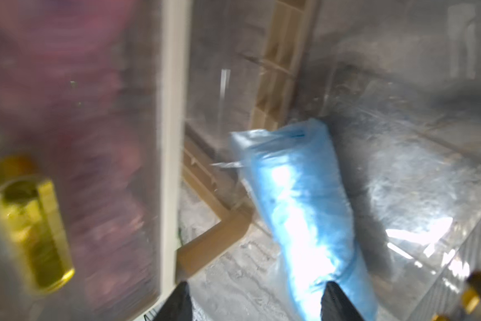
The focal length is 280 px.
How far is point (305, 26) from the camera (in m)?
0.148
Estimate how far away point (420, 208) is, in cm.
13.2
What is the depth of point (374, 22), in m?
0.125
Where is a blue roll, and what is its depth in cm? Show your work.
Location: (288, 161)
Opposite edges: (275, 239), (352, 214)
Span in pixels = √((352 - 275)² + (239 - 214)²) = 81 px
Physical span ≈ 3.8 cm
Distance from the camera = focal length × physical span / span in pixels = 280 × 3.8 / 81 = 13.1 cm
